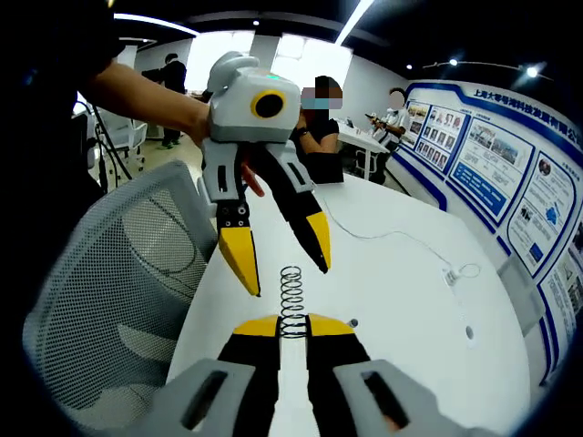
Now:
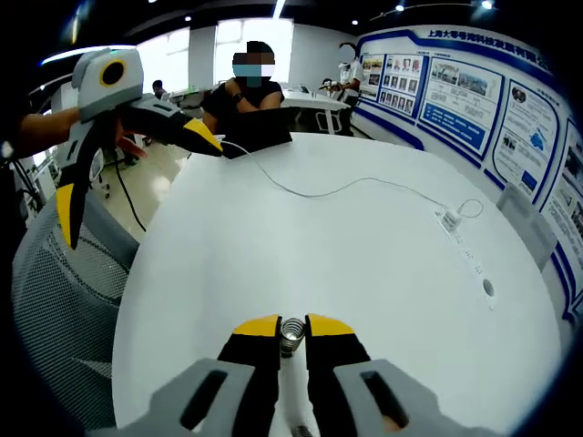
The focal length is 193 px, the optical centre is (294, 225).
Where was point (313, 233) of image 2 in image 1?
[358, 265]
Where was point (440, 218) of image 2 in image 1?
[445, 273]
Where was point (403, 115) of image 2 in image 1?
[435, 169]
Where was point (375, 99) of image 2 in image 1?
[413, 148]
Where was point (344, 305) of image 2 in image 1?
[373, 316]
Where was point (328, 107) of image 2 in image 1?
[369, 148]
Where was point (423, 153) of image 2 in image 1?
[447, 215]
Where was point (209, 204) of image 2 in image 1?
[282, 222]
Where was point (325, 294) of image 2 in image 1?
[362, 307]
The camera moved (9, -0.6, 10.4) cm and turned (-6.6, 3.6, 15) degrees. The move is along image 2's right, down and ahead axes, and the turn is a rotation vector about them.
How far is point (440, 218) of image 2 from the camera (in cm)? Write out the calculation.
Same point in image 1: (445, 273)
Lens distortion: too large to triangulate
Estimated depth: about 34.9 cm
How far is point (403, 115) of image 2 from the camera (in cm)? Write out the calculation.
Same point in image 1: (435, 169)
Lens distortion: too large to triangulate
Estimated depth: about 226.0 cm
